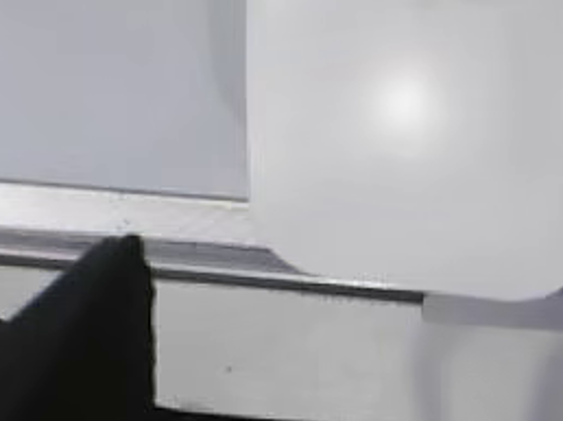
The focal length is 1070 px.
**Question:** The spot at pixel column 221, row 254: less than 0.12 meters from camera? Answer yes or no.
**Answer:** No

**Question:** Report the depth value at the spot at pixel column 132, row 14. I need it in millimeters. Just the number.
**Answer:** 216

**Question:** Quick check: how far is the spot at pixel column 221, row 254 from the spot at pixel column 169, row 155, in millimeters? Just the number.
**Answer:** 23

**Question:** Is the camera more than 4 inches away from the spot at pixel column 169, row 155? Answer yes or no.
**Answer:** Yes

